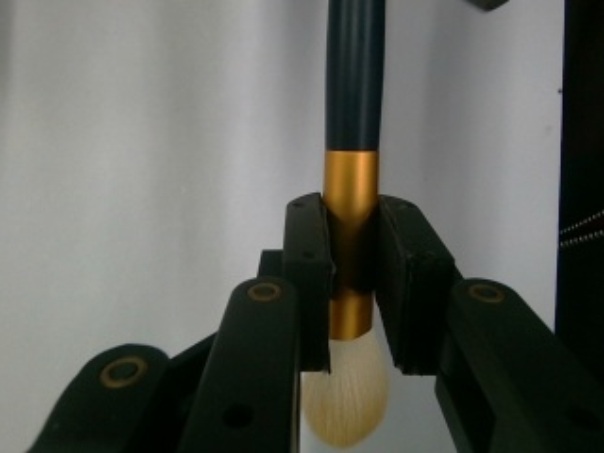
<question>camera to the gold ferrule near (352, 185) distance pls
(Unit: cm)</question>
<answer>roughly 8.7 cm</answer>
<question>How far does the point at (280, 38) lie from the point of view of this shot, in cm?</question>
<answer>roughly 18.6 cm</answer>
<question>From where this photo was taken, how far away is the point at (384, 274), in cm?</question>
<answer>roughly 8.7 cm</answer>
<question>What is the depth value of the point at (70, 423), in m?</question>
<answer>roughly 0.050 m</answer>
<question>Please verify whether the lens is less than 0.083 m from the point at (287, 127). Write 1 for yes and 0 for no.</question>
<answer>0</answer>
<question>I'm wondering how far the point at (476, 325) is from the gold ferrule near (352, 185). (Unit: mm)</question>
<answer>roughly 37 mm</answer>
